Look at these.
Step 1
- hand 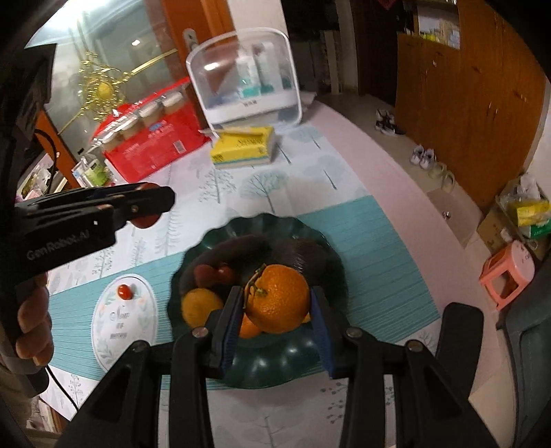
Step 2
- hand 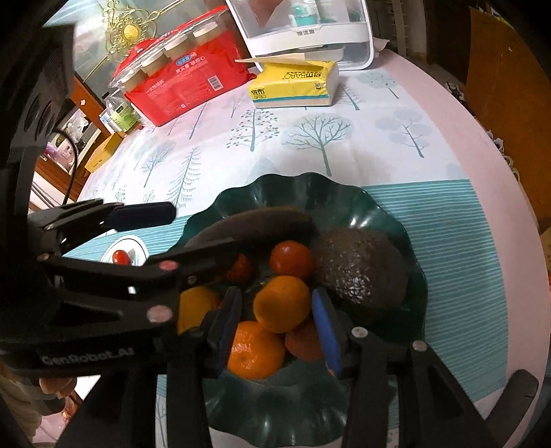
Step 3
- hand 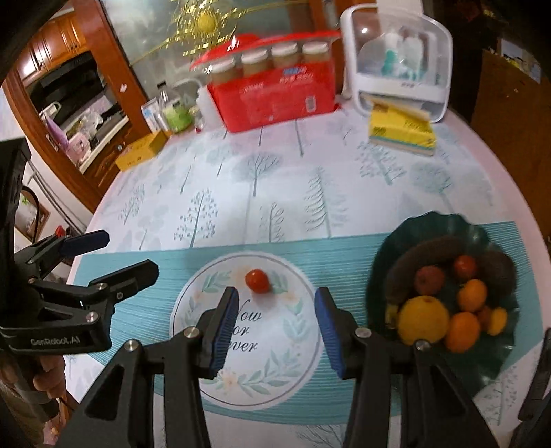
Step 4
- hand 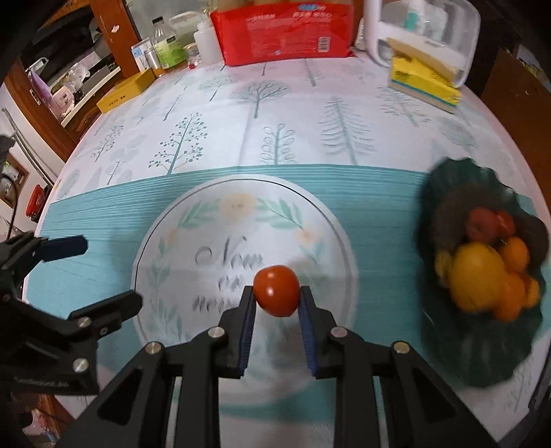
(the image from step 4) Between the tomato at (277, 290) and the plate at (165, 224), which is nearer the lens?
tomato
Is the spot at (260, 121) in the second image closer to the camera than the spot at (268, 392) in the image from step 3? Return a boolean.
False
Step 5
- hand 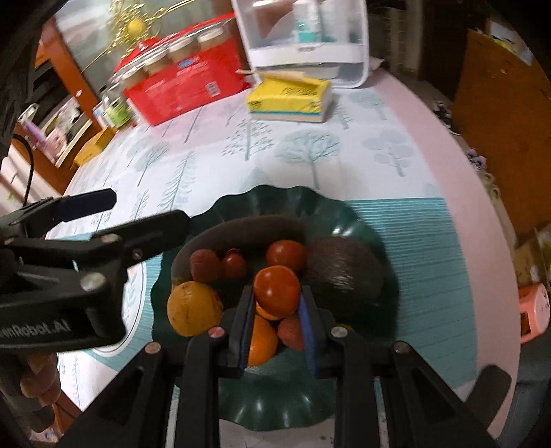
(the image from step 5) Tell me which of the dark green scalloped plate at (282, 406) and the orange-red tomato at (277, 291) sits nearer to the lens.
orange-red tomato
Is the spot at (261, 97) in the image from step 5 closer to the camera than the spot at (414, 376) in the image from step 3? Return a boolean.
False
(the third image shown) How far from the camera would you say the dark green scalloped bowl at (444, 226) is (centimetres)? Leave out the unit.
21.4
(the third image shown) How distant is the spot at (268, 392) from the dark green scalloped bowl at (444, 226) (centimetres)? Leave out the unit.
29.6
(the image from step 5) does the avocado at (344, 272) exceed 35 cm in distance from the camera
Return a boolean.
False
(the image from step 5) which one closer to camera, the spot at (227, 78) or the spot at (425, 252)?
spot at (425, 252)
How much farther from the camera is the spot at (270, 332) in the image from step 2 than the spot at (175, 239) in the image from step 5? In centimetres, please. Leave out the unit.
3.4
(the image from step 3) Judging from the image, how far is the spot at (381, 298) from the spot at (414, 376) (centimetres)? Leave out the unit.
15.1
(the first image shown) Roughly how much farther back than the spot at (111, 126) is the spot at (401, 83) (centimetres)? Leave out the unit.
91.0
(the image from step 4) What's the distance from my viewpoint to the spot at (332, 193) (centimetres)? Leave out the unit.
18.1
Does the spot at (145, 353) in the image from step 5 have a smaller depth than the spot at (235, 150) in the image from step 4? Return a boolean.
True
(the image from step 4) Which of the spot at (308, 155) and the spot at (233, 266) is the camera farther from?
spot at (308, 155)
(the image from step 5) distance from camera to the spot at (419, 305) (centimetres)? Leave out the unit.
16.3
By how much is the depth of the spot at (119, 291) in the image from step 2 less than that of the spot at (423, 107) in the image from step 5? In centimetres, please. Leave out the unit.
23.3
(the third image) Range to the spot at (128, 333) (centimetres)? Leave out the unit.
24.7
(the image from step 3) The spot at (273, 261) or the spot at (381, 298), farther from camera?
spot at (273, 261)
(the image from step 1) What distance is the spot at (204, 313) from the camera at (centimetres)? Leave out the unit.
21.6
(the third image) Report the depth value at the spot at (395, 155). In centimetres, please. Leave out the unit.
32.5
